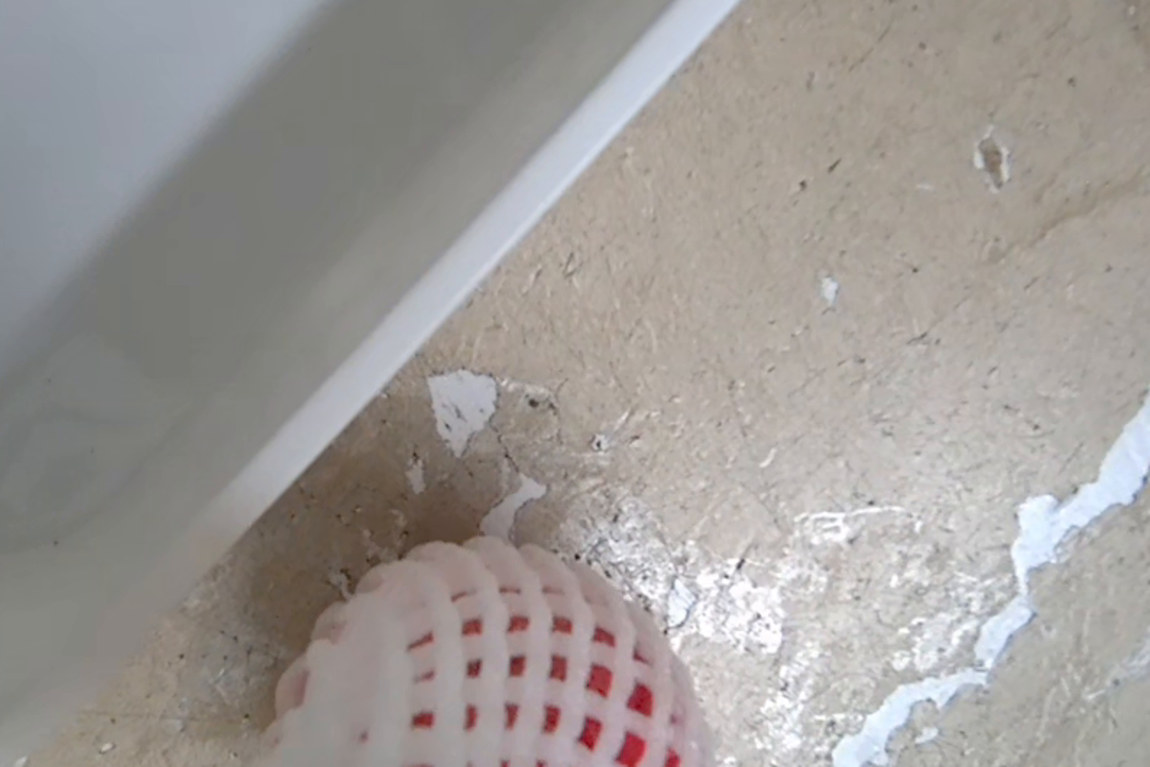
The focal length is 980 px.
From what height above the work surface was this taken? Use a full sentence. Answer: The lens's height over the work surface is 19.1 centimetres.
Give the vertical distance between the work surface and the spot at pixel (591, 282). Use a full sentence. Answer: The spot at pixel (591, 282) is 0.0 centimetres above the work surface.
